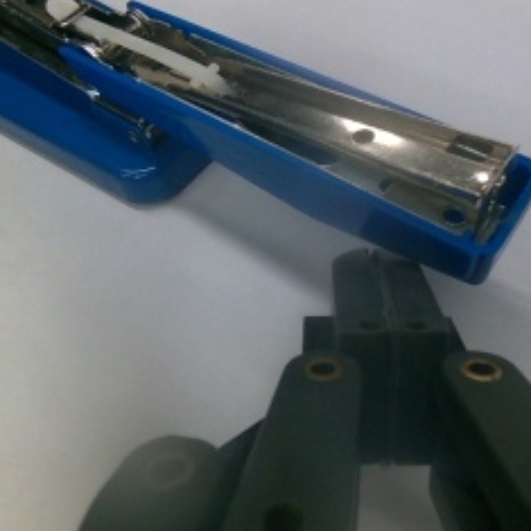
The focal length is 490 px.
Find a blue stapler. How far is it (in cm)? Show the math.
Position in the image: (125, 91)
Edges: (151, 201), (215, 35)
Size in the image = √((215 - 151)² + (201 - 35)²) = 178 px
Real size ≈ 4.5 cm
Depth = focal length · real size / size in the image = 490 · 4.5 / 178 = 12.4 cm
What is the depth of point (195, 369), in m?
0.11
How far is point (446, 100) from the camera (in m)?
0.15
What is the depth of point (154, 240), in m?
0.13
